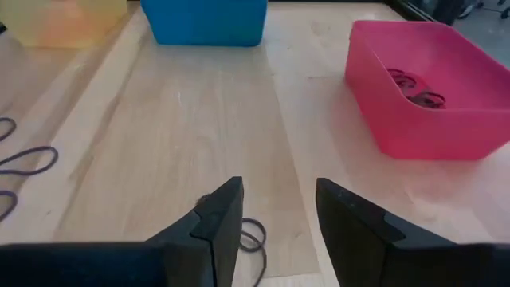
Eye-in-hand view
For the quickest grab of the red basket seen at column 459, row 131, should the gripper parked at the left or right edge of the picture be used?
(1) left
(2) right
2

When the red basket seen at column 459, row 131 is dragged toward the photo's centre, which side of it trails, right or left?
(1) right
(2) left
1

